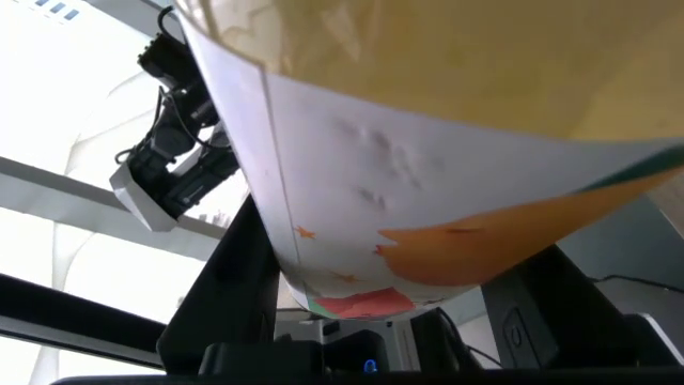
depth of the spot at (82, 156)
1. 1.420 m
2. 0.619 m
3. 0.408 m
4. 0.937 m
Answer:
1. 1.420 m
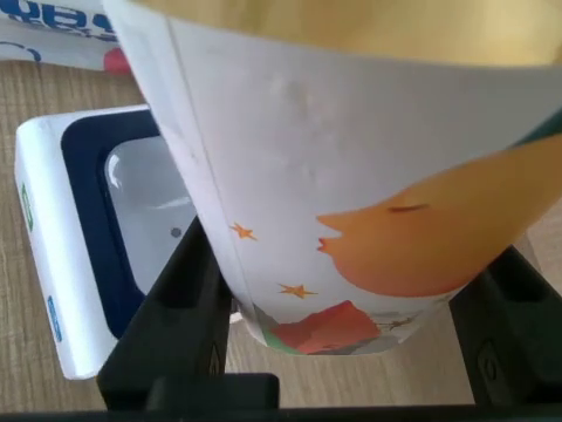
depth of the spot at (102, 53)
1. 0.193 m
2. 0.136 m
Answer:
1. 0.193 m
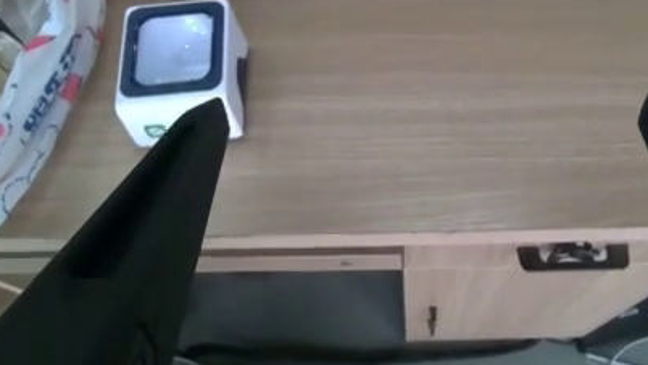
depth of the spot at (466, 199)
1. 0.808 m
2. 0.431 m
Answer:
2. 0.431 m
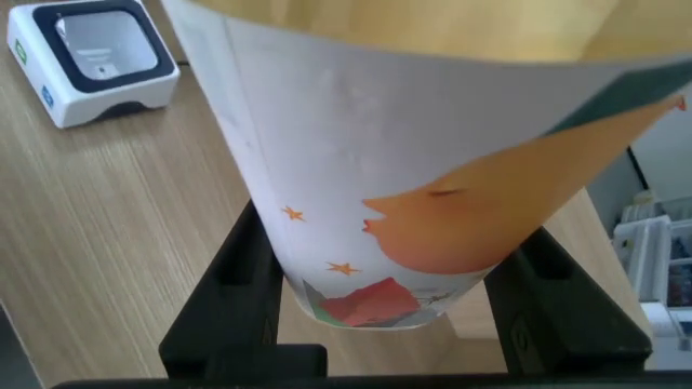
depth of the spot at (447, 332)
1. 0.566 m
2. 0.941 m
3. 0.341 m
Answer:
1. 0.566 m
